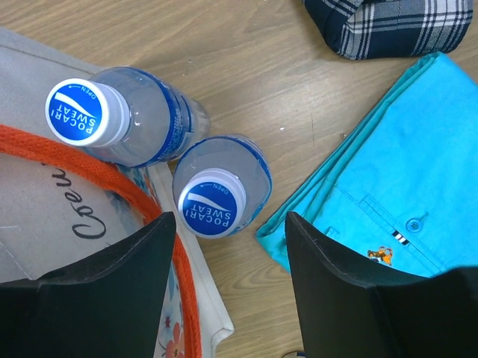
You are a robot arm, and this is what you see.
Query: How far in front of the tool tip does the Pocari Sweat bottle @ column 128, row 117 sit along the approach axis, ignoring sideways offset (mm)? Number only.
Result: 37
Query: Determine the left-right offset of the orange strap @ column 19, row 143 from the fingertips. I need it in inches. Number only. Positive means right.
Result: -3.4
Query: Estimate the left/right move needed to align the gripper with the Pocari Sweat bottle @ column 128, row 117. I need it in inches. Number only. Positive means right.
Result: -1.9
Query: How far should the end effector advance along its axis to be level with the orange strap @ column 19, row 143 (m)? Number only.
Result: 0.010
